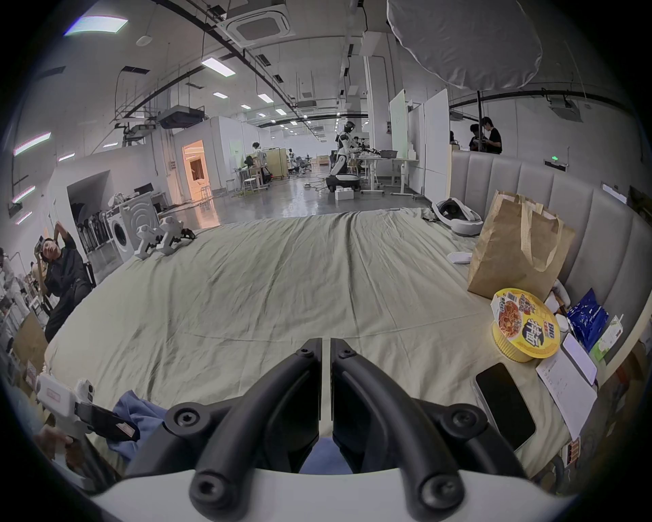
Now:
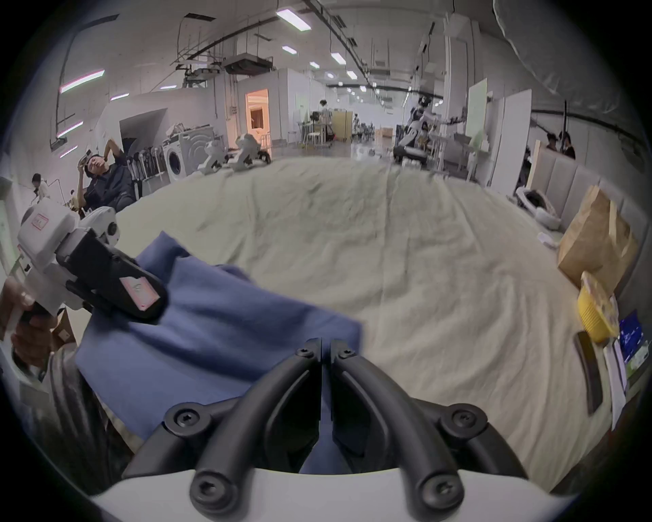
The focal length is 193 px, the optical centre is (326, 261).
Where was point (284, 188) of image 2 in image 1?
[194, 280]
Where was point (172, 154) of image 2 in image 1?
[116, 225]
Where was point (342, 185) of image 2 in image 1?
[240, 267]
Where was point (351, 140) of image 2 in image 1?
[289, 176]
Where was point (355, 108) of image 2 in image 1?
[289, 142]
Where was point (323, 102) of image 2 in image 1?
[256, 145]
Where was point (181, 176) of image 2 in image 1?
[127, 248]
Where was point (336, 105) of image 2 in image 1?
[270, 143]
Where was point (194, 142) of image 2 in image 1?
[135, 211]
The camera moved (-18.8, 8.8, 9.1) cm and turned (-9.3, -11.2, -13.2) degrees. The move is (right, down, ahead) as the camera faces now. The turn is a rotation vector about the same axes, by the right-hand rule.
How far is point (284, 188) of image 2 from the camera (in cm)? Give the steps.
Match in image 1: (194, 280)
Lens distortion: too large to triangulate
Depth by eye ≈ 50.3 cm
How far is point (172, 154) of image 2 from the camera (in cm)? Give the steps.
Match in image 1: (116, 225)
Lens distortion: too large to triangulate
Depth by eye ≈ 173.7 cm
